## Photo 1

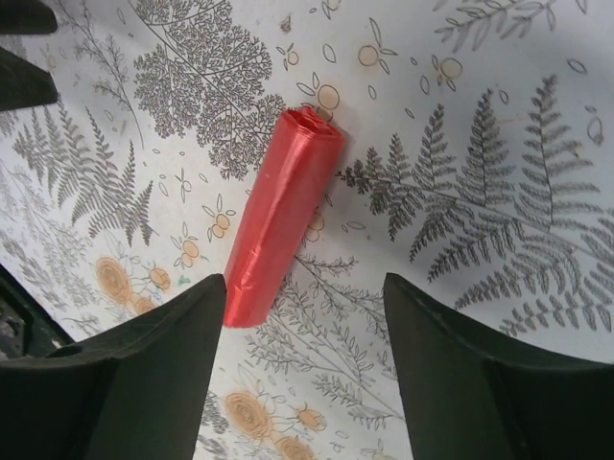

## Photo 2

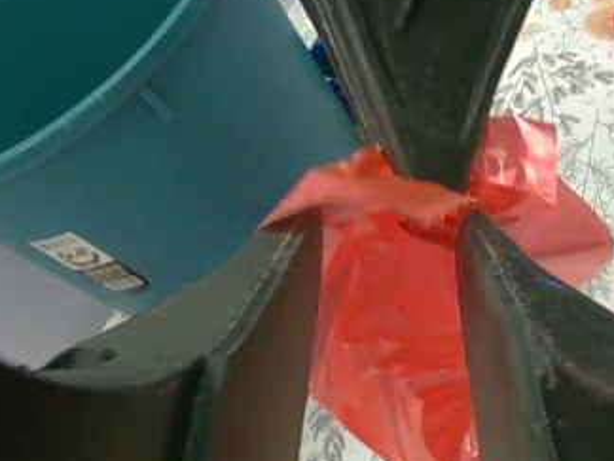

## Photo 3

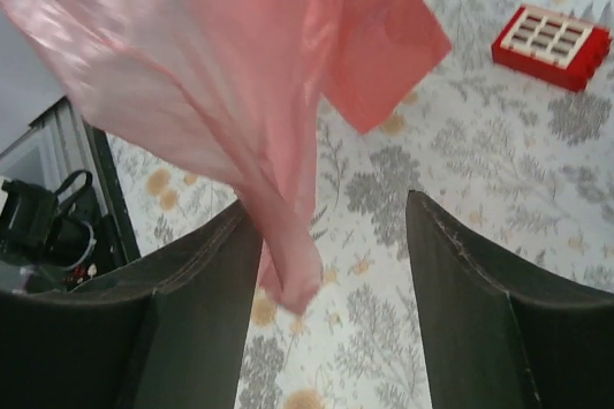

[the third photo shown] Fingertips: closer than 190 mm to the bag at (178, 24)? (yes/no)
Yes
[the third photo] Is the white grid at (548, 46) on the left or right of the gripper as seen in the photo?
right
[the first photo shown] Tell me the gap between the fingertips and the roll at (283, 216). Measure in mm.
34
